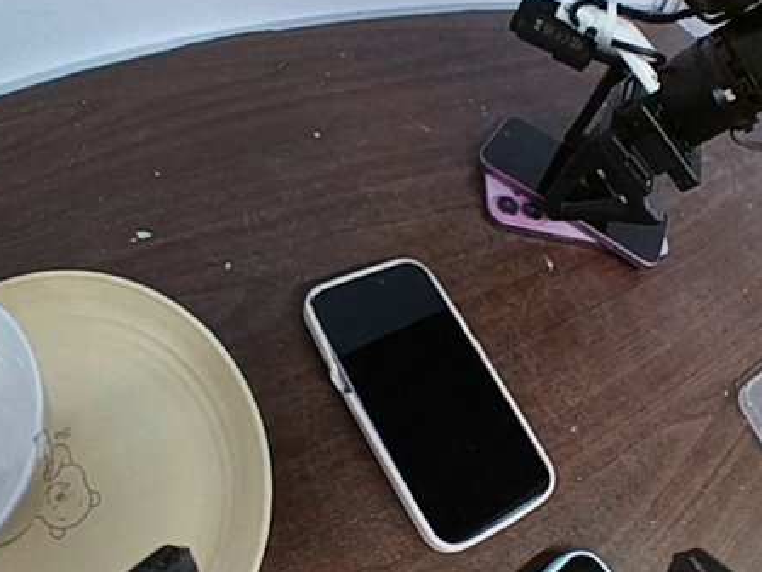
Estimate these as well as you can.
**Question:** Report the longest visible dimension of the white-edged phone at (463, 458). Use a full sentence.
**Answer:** Tip to tip, the white-edged phone at (463, 458) measures about 15.2 cm.

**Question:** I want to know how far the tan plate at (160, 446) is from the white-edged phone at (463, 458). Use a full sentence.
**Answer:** Taking depth into account, the tan plate at (160, 446) and the white-edged phone at (463, 458) are 14.3 cm apart.

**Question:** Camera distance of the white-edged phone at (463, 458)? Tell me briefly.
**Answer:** The depth of the white-edged phone at (463, 458) is 26.8 cm.

